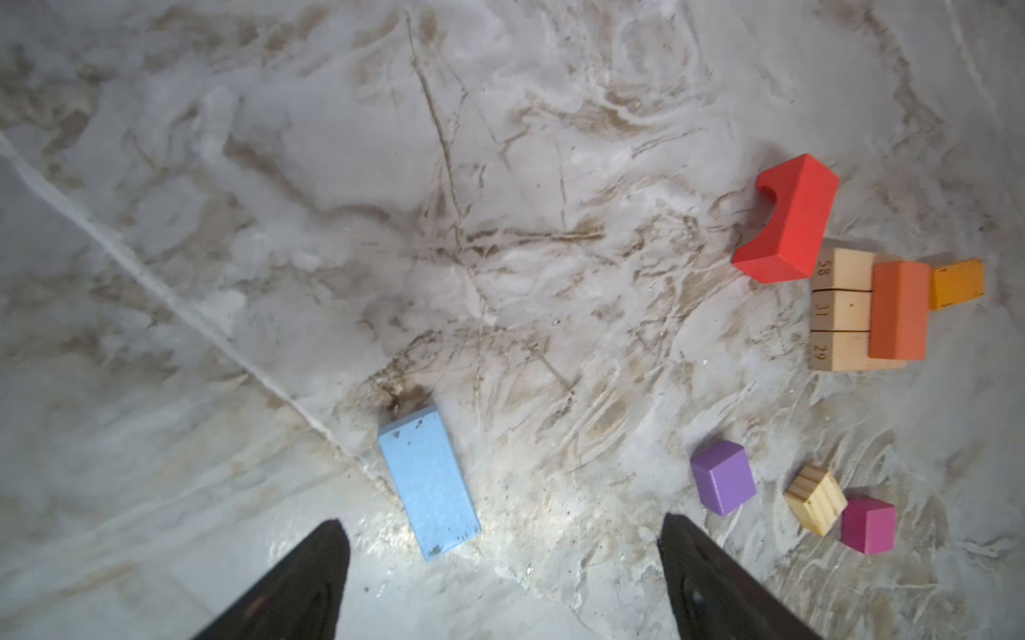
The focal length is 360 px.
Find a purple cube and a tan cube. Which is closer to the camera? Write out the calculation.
Purple cube: pixel (722, 476), depth ≈ 21.3 cm
Tan cube: pixel (815, 499), depth ≈ 23.7 cm
Depths: 21.3 < 23.7
Answer: purple cube
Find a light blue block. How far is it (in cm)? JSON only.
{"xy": [428, 481], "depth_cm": 16.6}
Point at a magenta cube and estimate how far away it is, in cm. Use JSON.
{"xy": [868, 526], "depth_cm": 25.2}
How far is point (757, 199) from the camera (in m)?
0.23
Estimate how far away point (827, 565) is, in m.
0.26
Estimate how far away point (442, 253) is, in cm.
18.0
